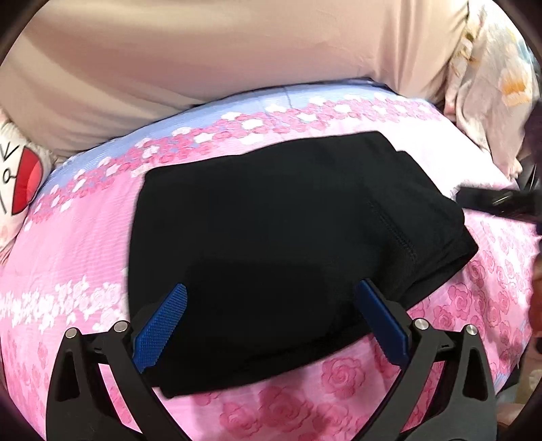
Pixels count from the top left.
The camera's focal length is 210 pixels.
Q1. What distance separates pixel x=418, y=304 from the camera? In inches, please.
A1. 5.3 in

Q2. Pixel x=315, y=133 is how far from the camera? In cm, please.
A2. 30.8 cm

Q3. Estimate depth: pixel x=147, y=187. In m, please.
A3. 0.182 m

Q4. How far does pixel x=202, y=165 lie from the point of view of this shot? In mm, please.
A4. 191 mm

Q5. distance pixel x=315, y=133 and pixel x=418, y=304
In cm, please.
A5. 27.8 cm

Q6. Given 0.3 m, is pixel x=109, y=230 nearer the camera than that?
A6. Yes

